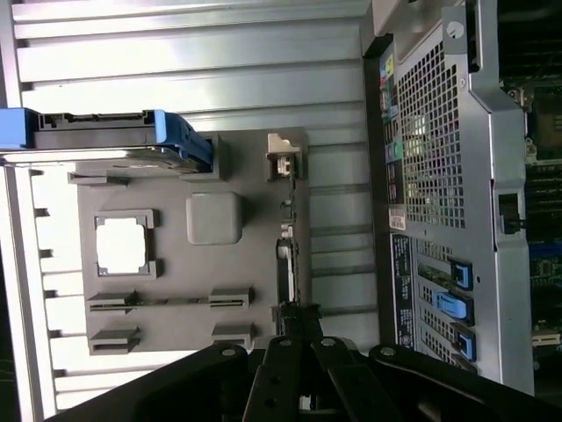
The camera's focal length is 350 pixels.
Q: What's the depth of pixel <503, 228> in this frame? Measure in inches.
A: 6.5 inches
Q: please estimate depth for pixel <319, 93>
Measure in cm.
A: 32.4 centimeters
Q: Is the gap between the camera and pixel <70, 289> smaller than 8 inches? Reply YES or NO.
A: NO
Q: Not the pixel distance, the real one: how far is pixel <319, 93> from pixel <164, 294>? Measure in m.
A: 0.239 meters
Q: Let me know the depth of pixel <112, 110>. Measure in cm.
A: 32.7 centimeters
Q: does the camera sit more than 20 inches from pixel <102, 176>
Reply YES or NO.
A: NO
